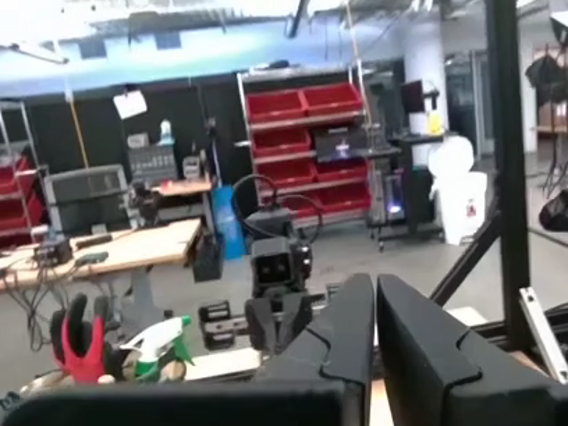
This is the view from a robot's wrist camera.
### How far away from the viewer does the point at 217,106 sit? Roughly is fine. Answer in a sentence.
The point at 217,106 appears at a camera distance of 4.6 meters.

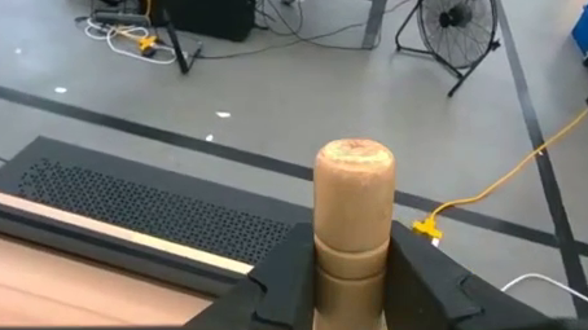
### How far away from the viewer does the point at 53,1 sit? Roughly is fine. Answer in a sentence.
The point at 53,1 appears at a camera distance of 2.5 meters.

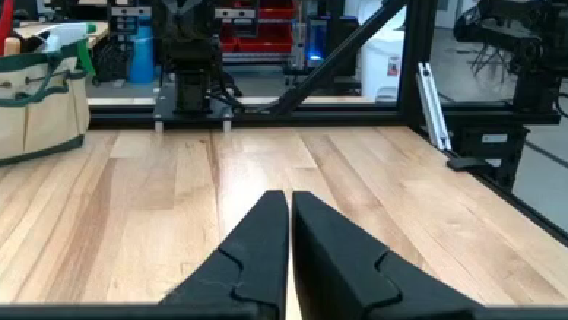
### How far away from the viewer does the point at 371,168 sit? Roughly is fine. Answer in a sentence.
The point at 371,168 appears at a camera distance of 0.6 meters.

